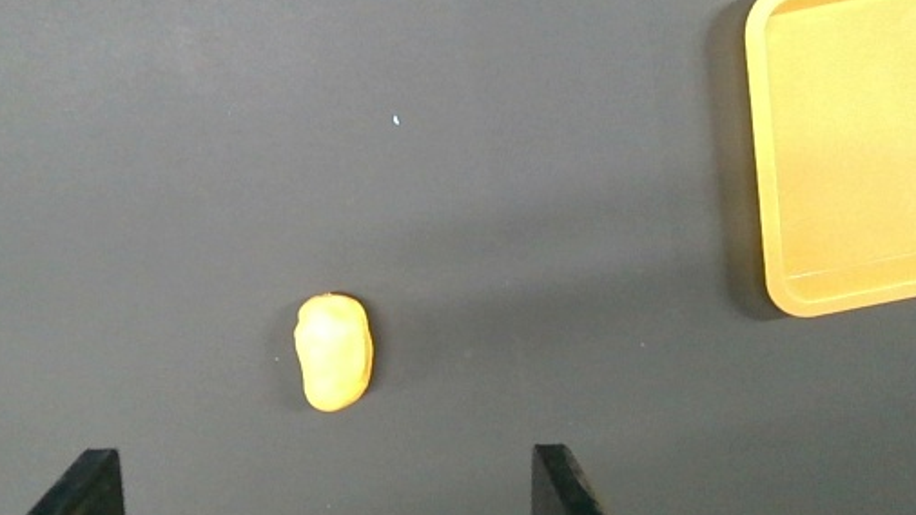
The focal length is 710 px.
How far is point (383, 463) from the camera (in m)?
0.612
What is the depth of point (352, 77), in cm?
54.6
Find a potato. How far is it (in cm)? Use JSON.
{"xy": [336, 354], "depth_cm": 53.4}
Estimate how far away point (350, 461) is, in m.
0.611
